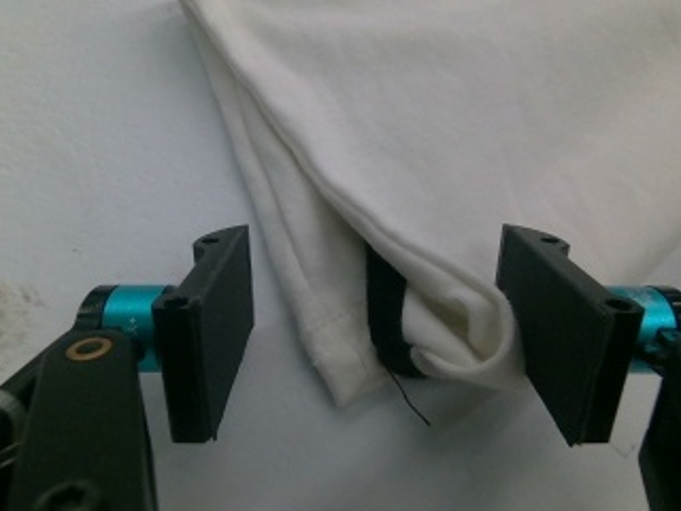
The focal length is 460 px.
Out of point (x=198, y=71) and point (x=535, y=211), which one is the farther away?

point (x=198, y=71)

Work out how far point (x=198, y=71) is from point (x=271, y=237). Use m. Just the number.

0.079

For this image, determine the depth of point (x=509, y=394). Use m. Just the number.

0.108

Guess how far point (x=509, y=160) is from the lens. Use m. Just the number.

0.131

